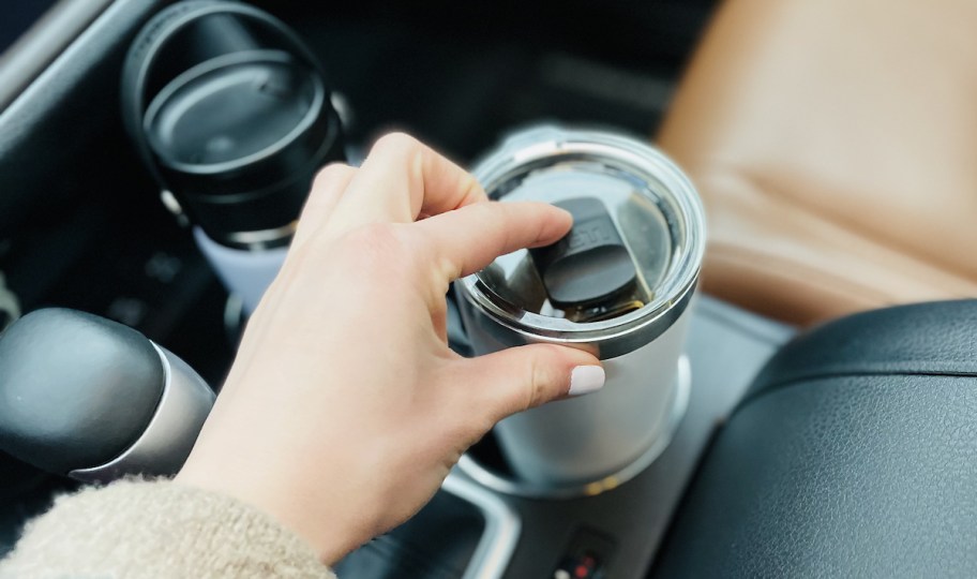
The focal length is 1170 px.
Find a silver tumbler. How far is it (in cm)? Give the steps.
Position in the image: (590, 303)
Endpoints: (581, 493), (600, 133)
Span in pixels = √((600 − 581)² + (493 − 133)²) = 361 px
True span ≈ 14.5 cm
Depth = focal length × true span ÷ span in pixels = 1170 × 14.5 ÷ 361 = 47.0 cm
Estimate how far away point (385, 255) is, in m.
0.398
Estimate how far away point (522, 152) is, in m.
0.490
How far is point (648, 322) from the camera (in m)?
0.425
